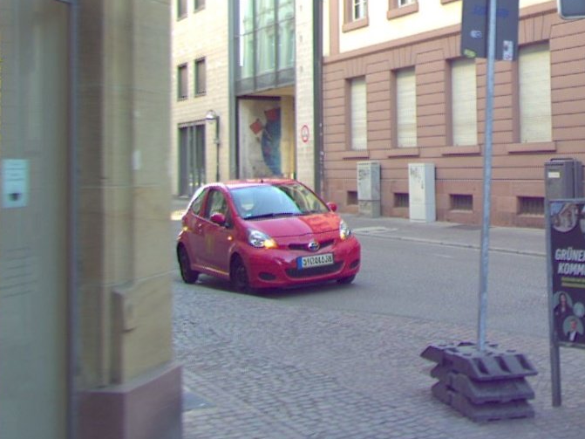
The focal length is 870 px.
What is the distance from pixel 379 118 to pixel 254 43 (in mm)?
10257

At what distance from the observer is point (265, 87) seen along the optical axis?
32868mm

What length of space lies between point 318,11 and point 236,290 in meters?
18.3

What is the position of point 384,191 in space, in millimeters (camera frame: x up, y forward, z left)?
(768, 24508, -2651)

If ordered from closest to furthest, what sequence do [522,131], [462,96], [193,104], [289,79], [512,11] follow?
[512,11]
[522,131]
[462,96]
[289,79]
[193,104]

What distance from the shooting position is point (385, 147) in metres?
24.5

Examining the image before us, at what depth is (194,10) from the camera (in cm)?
3871

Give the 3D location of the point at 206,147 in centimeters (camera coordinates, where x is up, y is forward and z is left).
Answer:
(301, 3796, 356)

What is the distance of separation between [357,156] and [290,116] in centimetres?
1009

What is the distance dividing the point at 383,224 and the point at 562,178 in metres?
5.82

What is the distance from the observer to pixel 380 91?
24.5 m

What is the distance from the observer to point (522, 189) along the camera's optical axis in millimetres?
18951

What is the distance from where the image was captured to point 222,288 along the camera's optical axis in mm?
12249

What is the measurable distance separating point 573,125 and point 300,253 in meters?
8.89

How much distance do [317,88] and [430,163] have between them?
7.59 m

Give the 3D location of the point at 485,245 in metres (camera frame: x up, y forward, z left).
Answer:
(-0.17, 5.44, -1.23)

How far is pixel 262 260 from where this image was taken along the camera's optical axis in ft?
36.0

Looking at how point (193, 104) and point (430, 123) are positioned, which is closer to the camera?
point (430, 123)

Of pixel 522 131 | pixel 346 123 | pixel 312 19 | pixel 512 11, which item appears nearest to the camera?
pixel 512 11

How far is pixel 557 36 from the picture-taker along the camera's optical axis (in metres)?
17.7

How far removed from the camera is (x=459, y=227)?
19.9m

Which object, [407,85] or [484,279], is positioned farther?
[407,85]

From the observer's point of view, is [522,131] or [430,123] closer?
[522,131]
